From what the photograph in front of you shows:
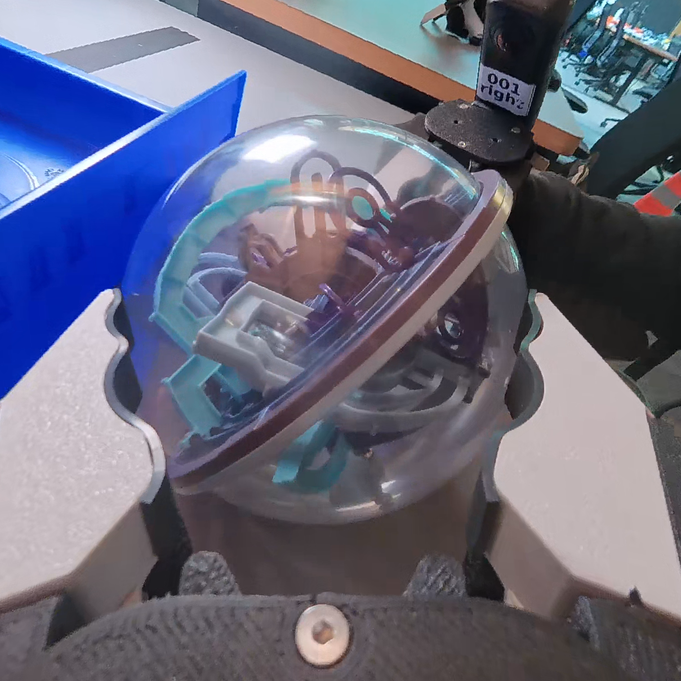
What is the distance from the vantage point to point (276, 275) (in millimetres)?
130

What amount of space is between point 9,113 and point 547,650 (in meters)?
0.470

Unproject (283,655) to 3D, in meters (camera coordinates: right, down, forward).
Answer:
(-0.006, 0.034, 0.050)

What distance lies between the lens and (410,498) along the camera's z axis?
14.1 centimetres

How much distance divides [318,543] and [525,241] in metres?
0.314

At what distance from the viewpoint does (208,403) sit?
0.396 feet

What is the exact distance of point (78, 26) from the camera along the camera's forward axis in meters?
0.521

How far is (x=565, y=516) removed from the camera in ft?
0.227

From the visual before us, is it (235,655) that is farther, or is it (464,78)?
(464,78)

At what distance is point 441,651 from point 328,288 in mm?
92

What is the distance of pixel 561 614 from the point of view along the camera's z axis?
64 mm

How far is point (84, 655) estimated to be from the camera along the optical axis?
4.9 cm

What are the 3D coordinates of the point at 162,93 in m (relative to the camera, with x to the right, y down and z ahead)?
(-0.191, -0.266, 0.470)

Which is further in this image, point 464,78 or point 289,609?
point 464,78

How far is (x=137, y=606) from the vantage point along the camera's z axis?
5.3cm

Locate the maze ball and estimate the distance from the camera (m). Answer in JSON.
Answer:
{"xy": [326, 319], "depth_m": 0.122}

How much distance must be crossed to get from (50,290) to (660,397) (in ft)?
6.771
